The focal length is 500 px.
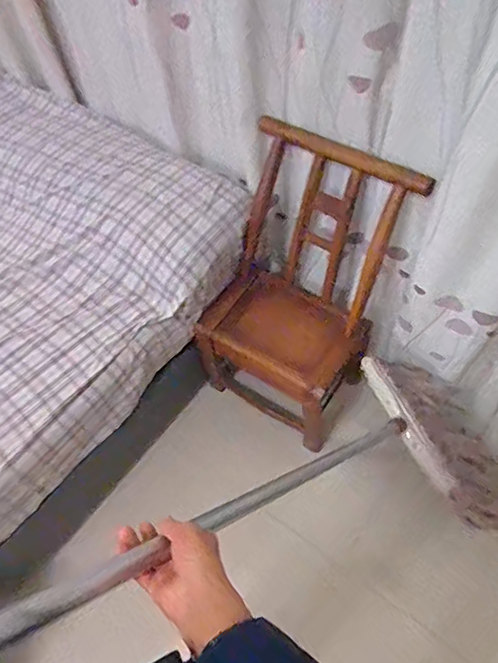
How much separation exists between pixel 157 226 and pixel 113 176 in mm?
254

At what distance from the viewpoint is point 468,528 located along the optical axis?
132.4 cm

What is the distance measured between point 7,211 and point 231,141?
2.356 ft

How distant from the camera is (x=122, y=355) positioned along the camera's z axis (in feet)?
4.092

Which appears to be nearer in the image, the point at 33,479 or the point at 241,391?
the point at 33,479

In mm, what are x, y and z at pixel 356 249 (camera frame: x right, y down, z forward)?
(284, -216, 1327)

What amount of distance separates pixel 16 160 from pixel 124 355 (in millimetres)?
725

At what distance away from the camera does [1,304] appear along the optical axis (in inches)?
52.76

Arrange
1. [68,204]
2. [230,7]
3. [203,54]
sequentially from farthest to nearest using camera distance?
[68,204], [203,54], [230,7]

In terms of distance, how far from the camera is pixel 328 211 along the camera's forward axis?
1.276 meters

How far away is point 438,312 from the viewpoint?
1.231 metres

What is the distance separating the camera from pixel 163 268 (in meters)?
1.277

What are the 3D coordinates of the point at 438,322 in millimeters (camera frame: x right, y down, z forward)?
(472, -21, 1256)

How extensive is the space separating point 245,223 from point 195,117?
31.1cm

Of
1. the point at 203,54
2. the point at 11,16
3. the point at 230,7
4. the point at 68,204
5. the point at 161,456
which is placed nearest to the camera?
the point at 230,7

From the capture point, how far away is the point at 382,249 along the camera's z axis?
1170 millimetres

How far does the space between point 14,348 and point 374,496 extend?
98.3 cm

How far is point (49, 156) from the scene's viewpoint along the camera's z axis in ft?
4.846

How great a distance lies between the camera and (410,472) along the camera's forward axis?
4.351 ft

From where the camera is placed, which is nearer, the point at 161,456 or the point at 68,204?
the point at 68,204

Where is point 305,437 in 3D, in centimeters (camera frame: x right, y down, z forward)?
(18.5, 34.9, 165.0)

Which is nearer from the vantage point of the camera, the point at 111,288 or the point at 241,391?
the point at 111,288

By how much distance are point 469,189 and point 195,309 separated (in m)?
0.704
